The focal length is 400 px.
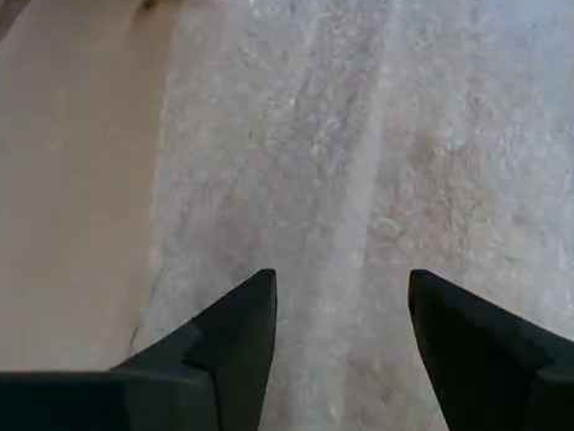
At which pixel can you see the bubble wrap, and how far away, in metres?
(431, 138), 0.190 metres

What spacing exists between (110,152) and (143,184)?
0.02m

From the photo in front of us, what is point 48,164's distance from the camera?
15.7 cm

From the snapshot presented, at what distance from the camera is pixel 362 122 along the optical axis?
187mm

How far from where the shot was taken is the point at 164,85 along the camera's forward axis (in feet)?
0.59

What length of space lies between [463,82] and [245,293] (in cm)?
18.4

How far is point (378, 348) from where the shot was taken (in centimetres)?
14.6

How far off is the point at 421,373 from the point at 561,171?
0.13 metres

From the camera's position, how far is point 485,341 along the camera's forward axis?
2.66 inches

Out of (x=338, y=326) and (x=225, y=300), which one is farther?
(x=338, y=326)

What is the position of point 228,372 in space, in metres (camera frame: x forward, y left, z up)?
(0.061, 0.009, -0.024)

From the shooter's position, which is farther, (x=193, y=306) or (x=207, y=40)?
(x=207, y=40)

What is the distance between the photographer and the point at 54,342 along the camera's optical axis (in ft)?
0.44

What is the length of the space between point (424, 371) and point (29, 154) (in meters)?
0.17

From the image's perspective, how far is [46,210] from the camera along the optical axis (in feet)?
0.49

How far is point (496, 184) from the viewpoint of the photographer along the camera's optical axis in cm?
18.6

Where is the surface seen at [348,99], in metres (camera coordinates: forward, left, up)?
(0.192, -0.030, 0.056)
